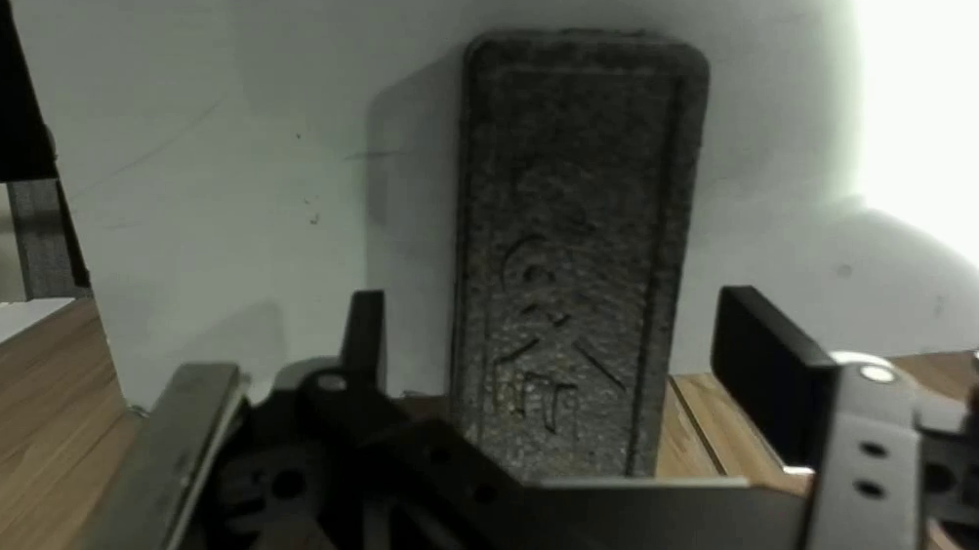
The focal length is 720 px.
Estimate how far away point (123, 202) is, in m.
0.20
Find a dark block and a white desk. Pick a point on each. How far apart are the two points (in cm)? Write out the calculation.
Dark block: at (572, 258), depth ≈ 17.5 cm
White desk: at (245, 219), depth ≈ 19.5 cm
Difference in the image plane ≈ 8.6 cm
Depth difference = 19.5 − 17.5 = 2.0 cm
Straight-line distance = √(difference in the image plane² + depth difference²) = √(8.6² + 2.0²) = 8.8 cm
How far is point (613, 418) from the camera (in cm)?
18.5
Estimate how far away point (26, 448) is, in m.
0.72
